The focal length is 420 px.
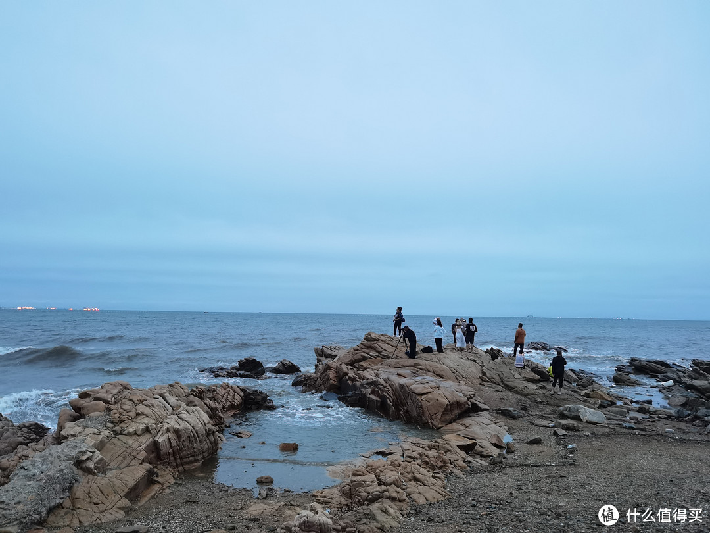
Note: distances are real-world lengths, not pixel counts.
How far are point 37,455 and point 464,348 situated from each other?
2477 centimetres

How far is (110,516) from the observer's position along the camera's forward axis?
33.1 ft

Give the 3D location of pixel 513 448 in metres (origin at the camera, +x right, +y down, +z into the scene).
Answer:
(5.60, 6.44, 14.73)

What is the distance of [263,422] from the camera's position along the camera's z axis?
1989 centimetres

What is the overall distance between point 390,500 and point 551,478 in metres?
4.74

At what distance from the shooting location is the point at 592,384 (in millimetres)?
28062

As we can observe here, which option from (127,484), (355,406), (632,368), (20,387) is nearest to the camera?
(127,484)

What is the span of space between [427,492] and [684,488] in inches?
241

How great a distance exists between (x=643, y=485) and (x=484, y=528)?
16.2 ft

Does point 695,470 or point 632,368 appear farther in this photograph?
point 632,368

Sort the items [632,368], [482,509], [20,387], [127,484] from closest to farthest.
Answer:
[482,509] < [127,484] < [20,387] < [632,368]

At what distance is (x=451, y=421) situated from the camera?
18500 mm

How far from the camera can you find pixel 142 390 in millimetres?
16328

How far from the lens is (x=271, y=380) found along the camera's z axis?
31.4 metres

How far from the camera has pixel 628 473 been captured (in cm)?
1146

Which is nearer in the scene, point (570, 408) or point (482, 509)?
point (482, 509)

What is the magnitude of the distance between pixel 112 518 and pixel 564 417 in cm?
1798

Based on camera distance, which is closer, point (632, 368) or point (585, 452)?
point (585, 452)

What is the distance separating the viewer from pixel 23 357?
3916 centimetres

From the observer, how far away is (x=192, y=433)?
46.4 ft

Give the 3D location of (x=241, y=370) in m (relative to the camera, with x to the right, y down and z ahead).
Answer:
(-9.12, 8.32, 33.44)

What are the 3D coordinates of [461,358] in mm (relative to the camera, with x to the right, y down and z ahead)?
(6713, 5799, 26297)

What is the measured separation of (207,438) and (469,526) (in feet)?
32.3
